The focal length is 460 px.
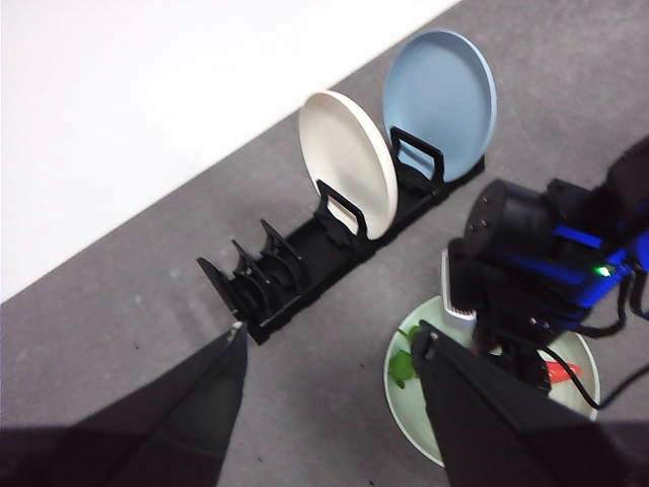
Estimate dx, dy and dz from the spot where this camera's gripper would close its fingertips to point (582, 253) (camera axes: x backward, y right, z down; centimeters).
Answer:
(-16.2, 16.0, -2.1)

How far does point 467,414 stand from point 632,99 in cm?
75.2

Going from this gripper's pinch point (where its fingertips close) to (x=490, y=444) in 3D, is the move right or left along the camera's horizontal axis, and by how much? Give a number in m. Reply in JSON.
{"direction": "right", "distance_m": 0.030}

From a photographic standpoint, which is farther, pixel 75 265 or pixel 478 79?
pixel 75 265

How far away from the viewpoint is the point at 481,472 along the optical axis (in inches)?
3.58

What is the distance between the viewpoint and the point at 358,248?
615 millimetres

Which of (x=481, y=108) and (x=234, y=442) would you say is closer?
(x=234, y=442)

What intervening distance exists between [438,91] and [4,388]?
74.9 cm

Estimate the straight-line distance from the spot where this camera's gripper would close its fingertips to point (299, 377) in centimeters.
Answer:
43.4

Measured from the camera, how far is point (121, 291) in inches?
28.62

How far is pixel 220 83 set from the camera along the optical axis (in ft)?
2.673

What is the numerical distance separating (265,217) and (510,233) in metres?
0.502

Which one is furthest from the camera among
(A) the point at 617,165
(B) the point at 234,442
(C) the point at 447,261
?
(B) the point at 234,442

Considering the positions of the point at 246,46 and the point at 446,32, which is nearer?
the point at 446,32

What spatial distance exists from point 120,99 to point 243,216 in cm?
26.5

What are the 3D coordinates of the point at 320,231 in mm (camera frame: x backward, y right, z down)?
(-680, -17, -18)

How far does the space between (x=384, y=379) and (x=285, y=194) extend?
38.3 centimetres

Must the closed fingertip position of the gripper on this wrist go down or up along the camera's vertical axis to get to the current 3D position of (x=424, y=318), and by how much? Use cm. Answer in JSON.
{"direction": "down", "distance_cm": 5.8}

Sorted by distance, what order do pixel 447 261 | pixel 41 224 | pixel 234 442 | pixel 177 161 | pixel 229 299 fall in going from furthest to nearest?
pixel 177 161 > pixel 41 224 > pixel 229 299 > pixel 234 442 > pixel 447 261

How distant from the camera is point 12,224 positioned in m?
0.739

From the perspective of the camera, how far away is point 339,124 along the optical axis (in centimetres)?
58.3

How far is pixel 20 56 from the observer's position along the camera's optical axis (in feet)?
2.067

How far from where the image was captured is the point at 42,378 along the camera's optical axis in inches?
25.90

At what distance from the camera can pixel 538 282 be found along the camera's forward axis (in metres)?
0.316

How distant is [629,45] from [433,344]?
863mm

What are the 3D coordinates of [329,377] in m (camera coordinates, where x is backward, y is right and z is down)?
(-0.534, -0.004, 0.155)

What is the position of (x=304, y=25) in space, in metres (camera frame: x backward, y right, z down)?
(-0.845, -0.050, -0.399)
